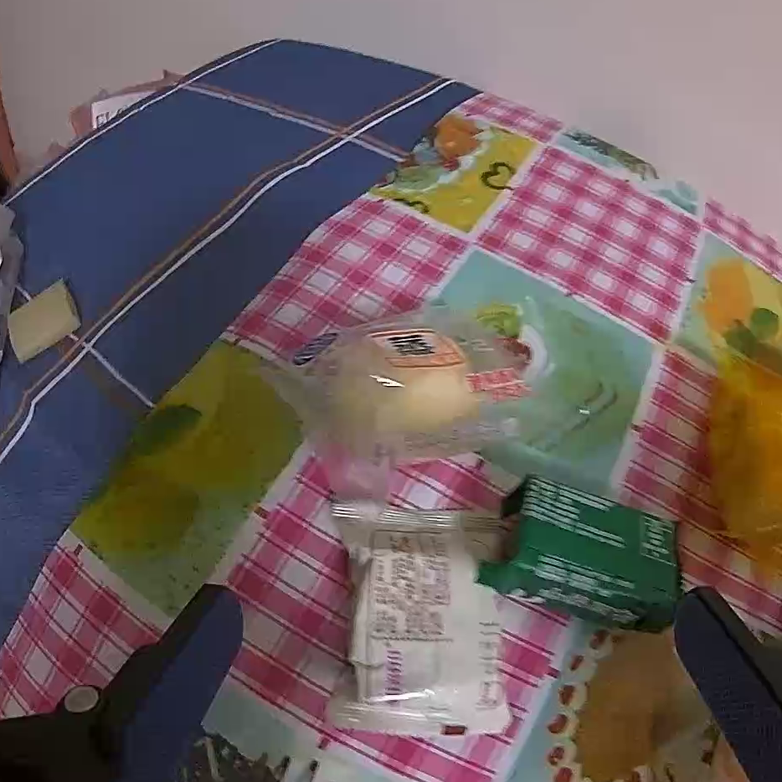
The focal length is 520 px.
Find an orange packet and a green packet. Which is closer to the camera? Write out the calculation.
Orange packet: pixel (763, 468), depth ≈ 19.6 cm
Green packet: pixel (588, 557), depth ≈ 17.5 cm
Depths: 17.5 < 19.6
Closer: green packet
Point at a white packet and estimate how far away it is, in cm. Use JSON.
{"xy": [421, 643], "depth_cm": 16.3}
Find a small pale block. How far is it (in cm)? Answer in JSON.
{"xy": [43, 321], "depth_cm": 19.6}
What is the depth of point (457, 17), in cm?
31.8
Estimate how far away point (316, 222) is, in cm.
26.5
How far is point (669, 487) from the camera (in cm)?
23.0
